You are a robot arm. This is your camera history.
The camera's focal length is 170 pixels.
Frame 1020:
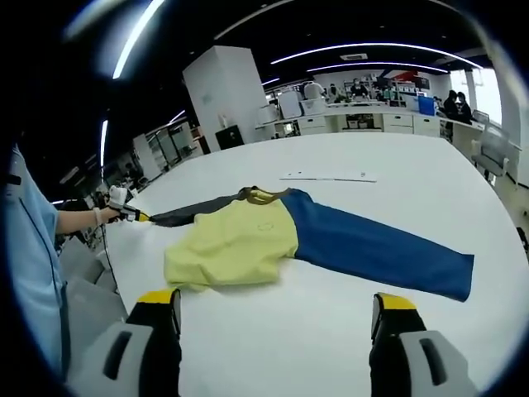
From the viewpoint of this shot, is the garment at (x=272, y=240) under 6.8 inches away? No.
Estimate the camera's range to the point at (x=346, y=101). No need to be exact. 165 inches.
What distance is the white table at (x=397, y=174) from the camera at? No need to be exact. 15 inches.
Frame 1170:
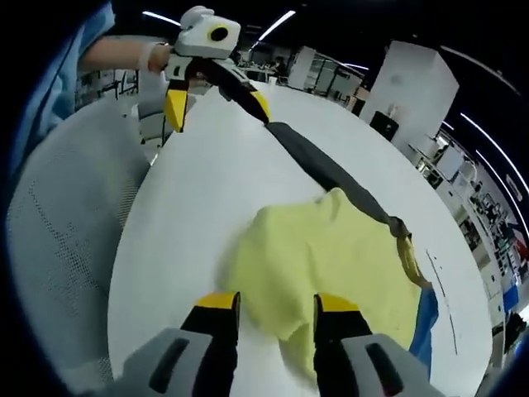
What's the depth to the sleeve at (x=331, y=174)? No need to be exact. 14 inches.
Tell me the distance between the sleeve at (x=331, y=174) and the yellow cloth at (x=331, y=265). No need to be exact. 9 inches.
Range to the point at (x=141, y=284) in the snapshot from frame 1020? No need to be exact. 12 inches.
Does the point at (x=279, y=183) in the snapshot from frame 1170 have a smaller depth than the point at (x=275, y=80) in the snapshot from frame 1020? Yes.
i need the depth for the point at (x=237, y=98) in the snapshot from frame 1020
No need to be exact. 94 inches.
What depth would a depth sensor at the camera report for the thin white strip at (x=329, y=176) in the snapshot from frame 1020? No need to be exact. 19 inches.
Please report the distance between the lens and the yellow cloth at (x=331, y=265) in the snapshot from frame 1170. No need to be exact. 7 inches.
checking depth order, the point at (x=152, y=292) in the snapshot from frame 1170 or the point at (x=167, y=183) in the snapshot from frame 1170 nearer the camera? The point at (x=152, y=292) in the snapshot from frame 1170.
